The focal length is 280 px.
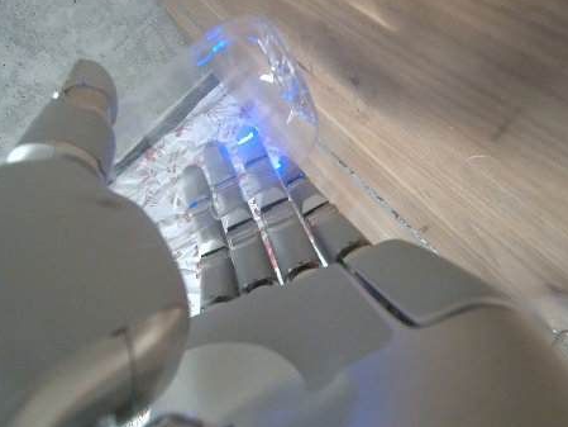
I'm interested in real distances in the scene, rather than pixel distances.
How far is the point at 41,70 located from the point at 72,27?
0.394ft

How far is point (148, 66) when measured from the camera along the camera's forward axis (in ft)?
2.49

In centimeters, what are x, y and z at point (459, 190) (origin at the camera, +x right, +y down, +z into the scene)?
(10.7, -1.3, 19.0)

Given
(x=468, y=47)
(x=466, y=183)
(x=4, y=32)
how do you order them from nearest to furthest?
(x=468, y=47), (x=466, y=183), (x=4, y=32)

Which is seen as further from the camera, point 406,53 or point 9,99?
point 9,99

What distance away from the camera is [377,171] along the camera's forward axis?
0.900ft

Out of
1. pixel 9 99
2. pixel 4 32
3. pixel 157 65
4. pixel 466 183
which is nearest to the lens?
pixel 466 183

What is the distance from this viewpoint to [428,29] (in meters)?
0.13

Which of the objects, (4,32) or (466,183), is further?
(4,32)

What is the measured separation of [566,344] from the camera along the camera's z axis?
0.20m

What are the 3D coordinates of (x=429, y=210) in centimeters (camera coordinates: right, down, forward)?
(11.4, -0.2, 24.2)

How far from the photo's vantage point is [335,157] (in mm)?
349

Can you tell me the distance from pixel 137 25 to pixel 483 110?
81.4 centimetres

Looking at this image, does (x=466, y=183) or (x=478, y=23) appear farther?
(x=466, y=183)

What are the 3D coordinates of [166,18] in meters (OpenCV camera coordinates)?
(-0.310, -0.467, 0.717)

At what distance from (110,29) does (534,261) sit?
854 mm

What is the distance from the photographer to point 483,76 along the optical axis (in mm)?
124

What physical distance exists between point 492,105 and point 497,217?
0.07 m

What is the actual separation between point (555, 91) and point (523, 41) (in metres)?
0.02

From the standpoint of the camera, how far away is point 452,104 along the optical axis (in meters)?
0.15

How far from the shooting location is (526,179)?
5.58 inches

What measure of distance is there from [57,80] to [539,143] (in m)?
0.88

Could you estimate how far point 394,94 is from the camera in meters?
0.18
